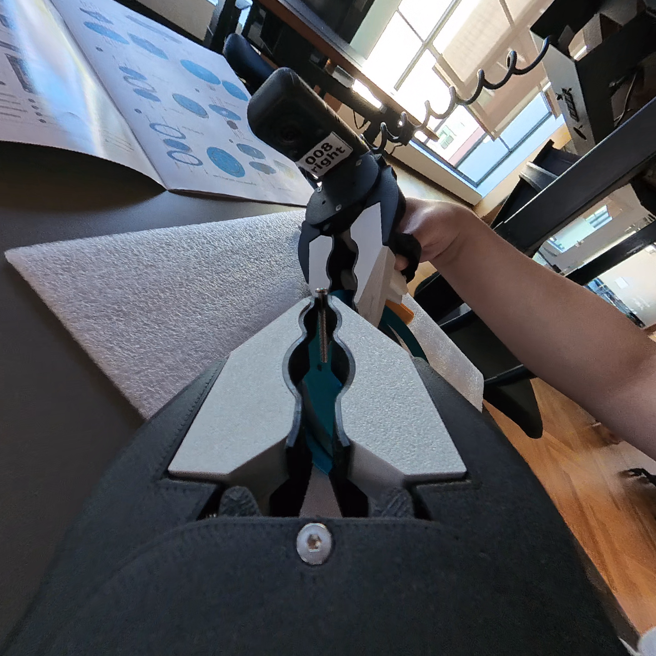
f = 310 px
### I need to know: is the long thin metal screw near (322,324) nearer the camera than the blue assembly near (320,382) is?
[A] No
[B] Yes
[B] Yes

